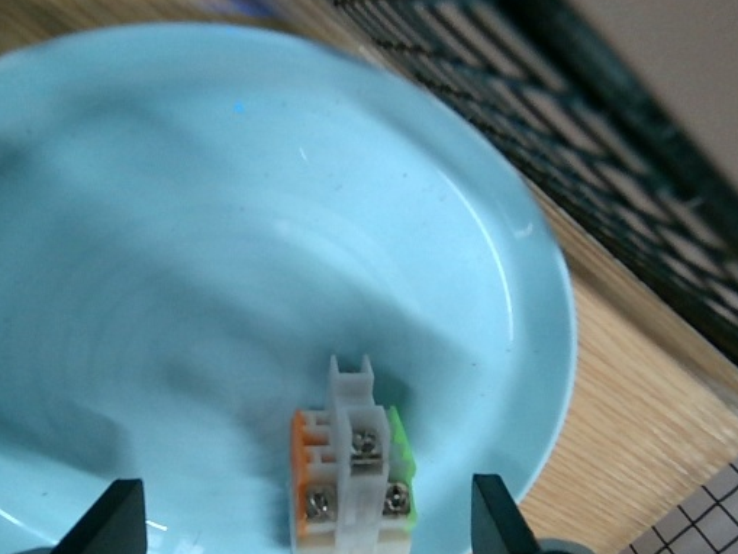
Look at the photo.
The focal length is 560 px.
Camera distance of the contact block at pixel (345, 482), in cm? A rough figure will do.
14 centimetres.
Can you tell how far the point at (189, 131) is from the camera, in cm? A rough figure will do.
12 centimetres.
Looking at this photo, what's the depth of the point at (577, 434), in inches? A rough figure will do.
8 inches.
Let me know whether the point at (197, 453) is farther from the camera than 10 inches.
No.
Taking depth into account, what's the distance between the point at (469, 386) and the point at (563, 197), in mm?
60 millimetres.
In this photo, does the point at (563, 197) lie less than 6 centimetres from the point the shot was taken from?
No.
